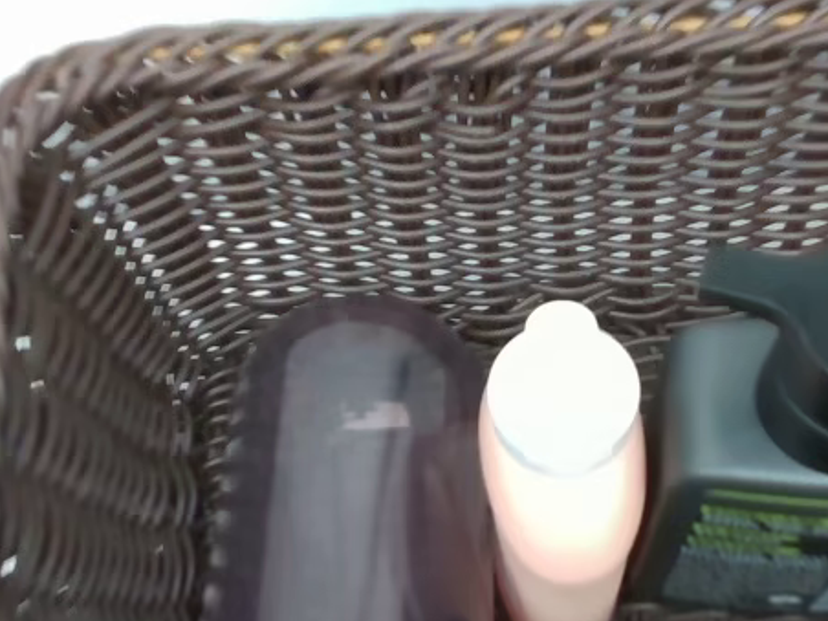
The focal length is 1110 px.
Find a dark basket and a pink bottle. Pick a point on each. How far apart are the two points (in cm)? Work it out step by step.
Dark basket: at (169, 187), depth ≈ 29.3 cm
Pink bottle: at (565, 464), depth ≈ 20.4 cm
Gap across the image ≈ 11.6 cm
Depth gap = 29.3 − 20.4 = 8.9 cm
Total distance = √(gap across the image² + depth gap²) = √(11.6² + 8.9²) = 14.6 cm
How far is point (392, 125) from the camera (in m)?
0.283
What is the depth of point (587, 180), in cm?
30.7
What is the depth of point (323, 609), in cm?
25.0
